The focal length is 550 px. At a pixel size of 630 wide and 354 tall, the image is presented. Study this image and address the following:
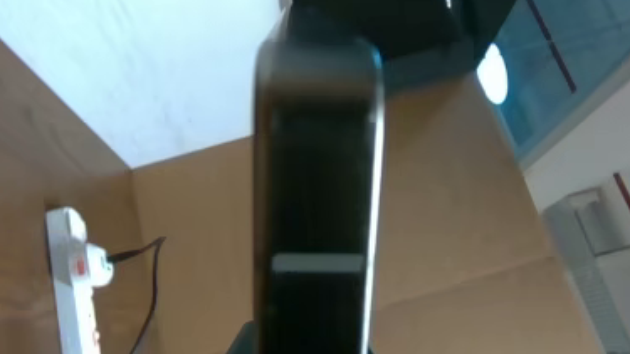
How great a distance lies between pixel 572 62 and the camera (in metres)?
2.816

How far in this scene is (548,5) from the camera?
2.820 metres

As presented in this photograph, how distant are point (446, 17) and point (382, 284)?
512 millimetres

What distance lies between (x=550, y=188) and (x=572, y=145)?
621 millimetres

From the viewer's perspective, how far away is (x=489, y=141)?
1.123 meters

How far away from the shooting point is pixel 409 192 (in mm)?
1104

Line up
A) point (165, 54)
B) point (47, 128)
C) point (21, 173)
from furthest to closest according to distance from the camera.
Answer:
point (165, 54), point (47, 128), point (21, 173)

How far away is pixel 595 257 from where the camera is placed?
3.341 m

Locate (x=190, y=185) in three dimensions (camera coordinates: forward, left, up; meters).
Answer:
(1.146, 0.262, -0.017)

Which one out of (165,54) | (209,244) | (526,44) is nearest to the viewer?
(165,54)

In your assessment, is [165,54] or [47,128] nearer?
[47,128]

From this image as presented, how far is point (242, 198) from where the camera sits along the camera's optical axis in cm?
113.8

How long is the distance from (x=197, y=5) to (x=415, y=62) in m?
0.541

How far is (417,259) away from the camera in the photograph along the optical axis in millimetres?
1069

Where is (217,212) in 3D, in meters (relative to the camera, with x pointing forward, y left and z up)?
(1.131, 0.202, -0.072)

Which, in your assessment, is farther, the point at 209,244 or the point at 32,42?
the point at 209,244

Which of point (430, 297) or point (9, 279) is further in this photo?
point (430, 297)

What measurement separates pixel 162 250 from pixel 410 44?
643 mm

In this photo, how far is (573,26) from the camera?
8.897 ft

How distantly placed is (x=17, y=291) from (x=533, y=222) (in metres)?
0.898

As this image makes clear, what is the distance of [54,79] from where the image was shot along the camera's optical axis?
2.541ft

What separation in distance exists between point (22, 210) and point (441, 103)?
825mm

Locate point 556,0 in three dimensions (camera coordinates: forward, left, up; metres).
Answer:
(2.747, -1.224, 0.895)
